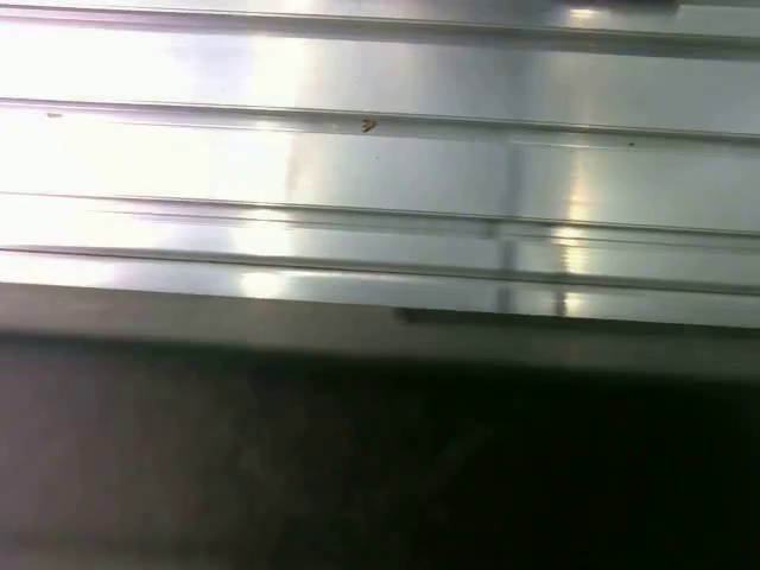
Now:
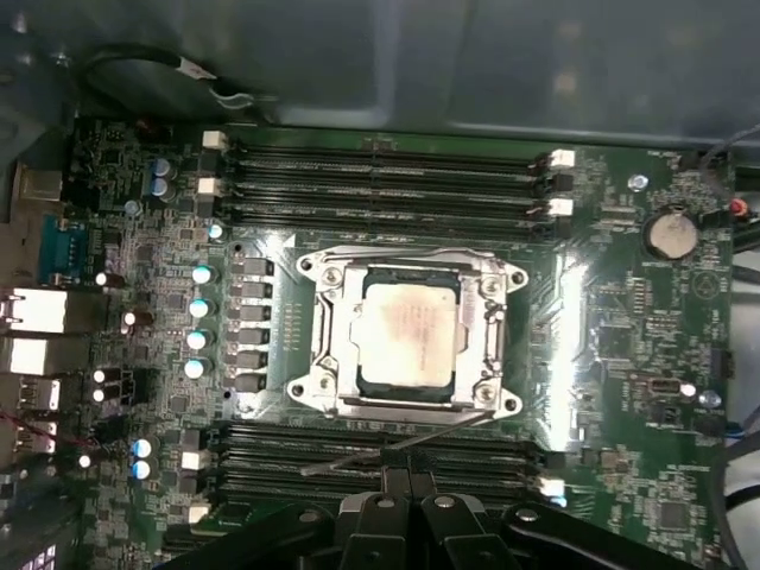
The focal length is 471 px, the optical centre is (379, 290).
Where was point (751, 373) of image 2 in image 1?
out of view
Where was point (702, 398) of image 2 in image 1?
out of view
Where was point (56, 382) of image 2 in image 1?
out of view
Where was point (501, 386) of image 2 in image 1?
out of view
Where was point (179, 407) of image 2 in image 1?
out of view
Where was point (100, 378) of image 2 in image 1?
out of view
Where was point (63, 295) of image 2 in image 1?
out of view
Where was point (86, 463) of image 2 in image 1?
out of view
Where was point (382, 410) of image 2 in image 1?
out of view
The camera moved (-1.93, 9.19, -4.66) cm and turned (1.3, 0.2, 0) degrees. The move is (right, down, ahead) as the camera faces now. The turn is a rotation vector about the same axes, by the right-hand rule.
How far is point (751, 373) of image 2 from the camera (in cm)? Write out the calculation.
Match in image 1: out of view, so can't triangulate
Estimated depth ~ 22.4 cm
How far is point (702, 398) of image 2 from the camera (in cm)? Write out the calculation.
Match in image 1: out of view, so can't triangulate
Estimated depth ~ 20.9 cm
